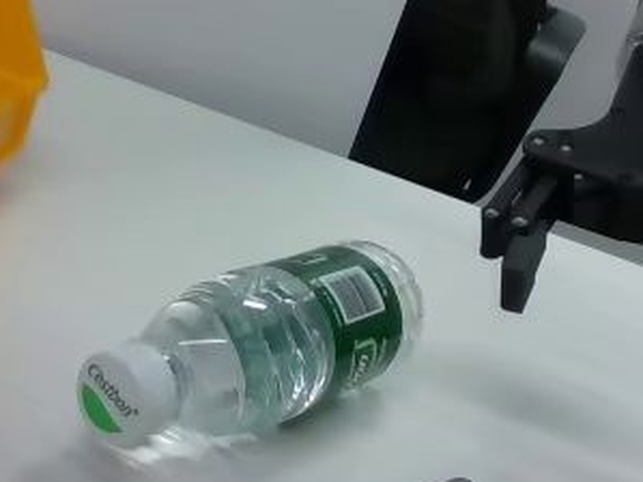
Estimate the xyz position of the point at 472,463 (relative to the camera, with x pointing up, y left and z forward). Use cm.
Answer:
(-8.9, -6.0, 54.0)

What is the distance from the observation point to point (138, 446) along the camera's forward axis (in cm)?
46.6

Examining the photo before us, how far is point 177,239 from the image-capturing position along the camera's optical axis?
645 mm

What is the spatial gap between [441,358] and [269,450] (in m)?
0.151

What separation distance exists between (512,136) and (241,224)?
1.385 metres

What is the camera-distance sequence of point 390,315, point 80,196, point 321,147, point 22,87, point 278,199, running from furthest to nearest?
point 321,147
point 278,199
point 80,196
point 22,87
point 390,315

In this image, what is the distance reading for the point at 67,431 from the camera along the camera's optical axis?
0.458 meters

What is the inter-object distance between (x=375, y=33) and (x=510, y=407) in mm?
366

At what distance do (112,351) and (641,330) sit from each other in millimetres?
399

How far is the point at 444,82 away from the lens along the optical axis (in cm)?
234.5

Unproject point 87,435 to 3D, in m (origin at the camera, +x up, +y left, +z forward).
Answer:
(-0.069, 0.083, 0.460)

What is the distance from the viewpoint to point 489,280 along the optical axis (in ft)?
2.428

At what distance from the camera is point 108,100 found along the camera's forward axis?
811 mm

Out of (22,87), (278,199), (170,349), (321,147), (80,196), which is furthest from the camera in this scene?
(321,147)

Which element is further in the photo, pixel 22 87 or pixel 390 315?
pixel 22 87

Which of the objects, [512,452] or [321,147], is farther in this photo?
[321,147]

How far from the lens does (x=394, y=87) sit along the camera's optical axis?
7.749 ft

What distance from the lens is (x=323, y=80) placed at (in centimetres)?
90.3

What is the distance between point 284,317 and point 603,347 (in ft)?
0.912

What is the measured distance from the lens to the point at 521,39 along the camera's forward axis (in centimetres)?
231.5

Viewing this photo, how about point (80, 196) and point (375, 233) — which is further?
point (375, 233)

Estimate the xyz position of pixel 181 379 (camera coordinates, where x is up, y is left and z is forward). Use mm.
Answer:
(-47, 47, 440)

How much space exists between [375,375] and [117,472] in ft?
0.437
